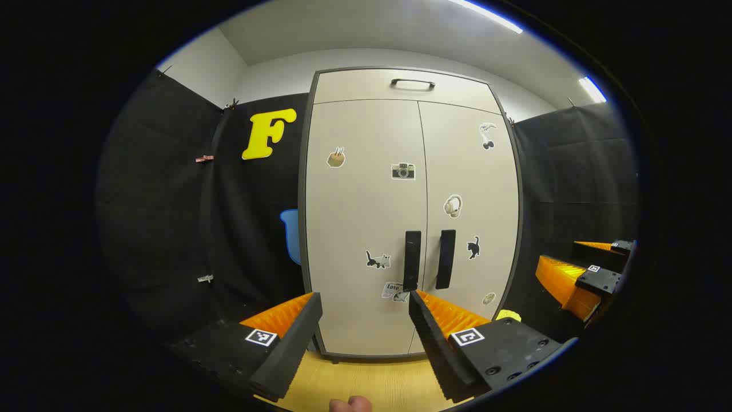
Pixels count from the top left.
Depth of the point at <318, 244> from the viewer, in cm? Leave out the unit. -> 37.0
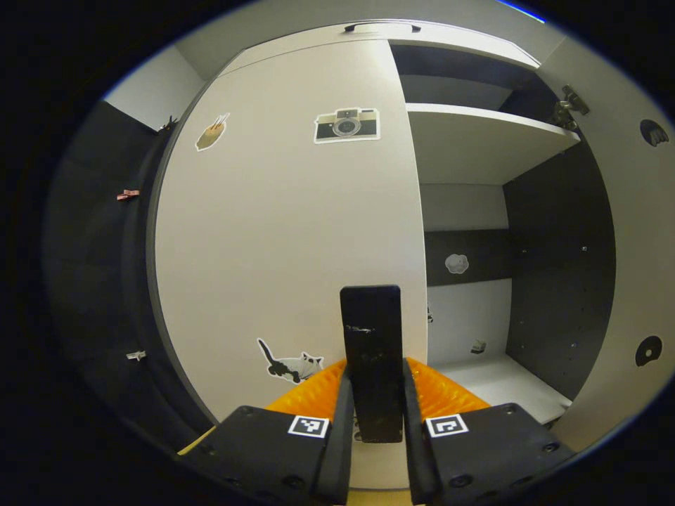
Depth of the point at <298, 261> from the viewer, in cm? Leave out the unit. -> 14.5
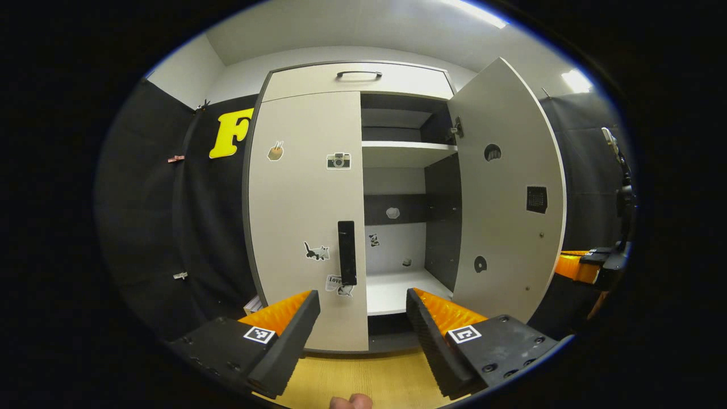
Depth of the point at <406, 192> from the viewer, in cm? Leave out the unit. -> 68.8
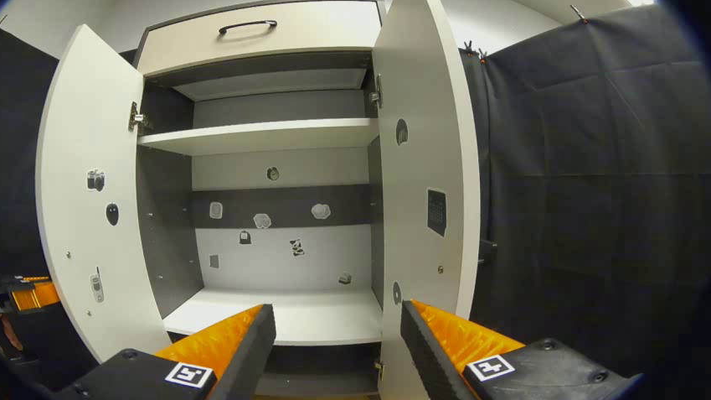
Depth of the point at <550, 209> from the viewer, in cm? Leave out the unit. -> 83.2
